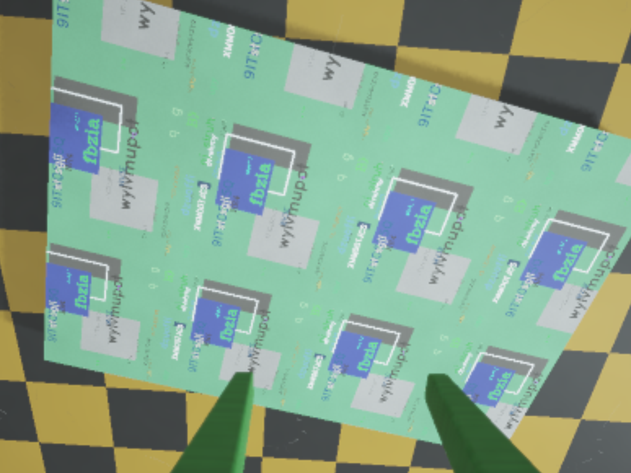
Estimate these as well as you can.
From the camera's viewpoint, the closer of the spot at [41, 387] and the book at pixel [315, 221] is the book at pixel [315, 221].
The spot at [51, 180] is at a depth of 15 cm.
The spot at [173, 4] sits 15 cm from the camera.
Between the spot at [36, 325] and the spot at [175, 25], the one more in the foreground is the spot at [175, 25].
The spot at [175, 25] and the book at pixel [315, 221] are 8 cm apart.
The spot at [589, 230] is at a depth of 16 cm.
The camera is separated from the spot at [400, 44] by 16 cm.
